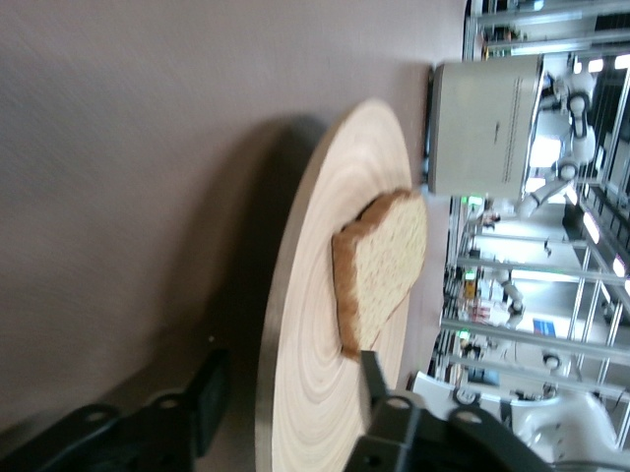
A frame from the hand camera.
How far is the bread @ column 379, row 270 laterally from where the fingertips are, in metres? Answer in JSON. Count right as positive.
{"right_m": 0.060}
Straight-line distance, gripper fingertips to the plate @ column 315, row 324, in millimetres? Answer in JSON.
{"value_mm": 95}
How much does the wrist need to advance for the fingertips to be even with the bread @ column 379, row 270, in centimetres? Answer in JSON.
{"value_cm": 14.8}
